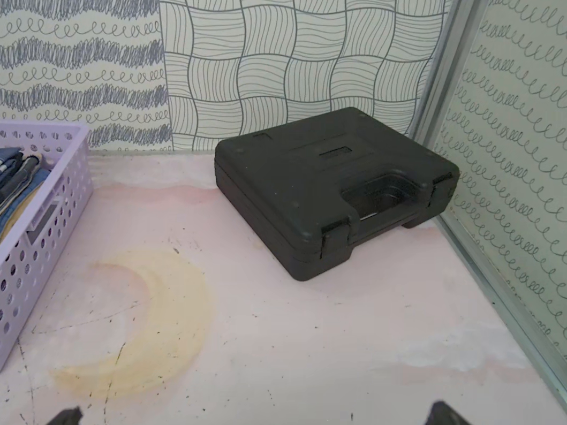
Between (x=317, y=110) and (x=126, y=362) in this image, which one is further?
(x=317, y=110)

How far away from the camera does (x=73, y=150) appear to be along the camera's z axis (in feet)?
1.169

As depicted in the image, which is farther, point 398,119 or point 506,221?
point 398,119

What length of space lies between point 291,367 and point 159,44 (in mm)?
414

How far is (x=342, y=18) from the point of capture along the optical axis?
505 millimetres

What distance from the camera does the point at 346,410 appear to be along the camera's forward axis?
0.284m

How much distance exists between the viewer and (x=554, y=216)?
36.8 cm

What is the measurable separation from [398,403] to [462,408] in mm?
53

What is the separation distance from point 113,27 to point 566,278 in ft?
1.850

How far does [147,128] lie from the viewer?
539mm

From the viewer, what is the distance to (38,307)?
311 mm

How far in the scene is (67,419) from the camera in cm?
8.1

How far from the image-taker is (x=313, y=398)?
0.942ft

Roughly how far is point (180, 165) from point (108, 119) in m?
0.131

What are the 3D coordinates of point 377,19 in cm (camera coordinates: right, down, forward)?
(12.5, -24.5, 51.3)

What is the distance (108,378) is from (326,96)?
18.04 inches

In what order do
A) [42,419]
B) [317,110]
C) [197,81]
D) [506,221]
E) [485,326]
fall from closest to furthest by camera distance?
[42,419]
[485,326]
[506,221]
[197,81]
[317,110]

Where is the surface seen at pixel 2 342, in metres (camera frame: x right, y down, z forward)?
(-0.223, 0.096, 0.263)

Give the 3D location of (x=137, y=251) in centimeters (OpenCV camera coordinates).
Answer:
(-16.1, 3.9, 37.8)

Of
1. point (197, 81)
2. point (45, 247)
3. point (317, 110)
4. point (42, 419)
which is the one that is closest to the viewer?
point (42, 419)

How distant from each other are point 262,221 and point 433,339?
7.67 inches

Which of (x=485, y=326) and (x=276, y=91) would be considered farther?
(x=276, y=91)

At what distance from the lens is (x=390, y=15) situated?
0.513 metres
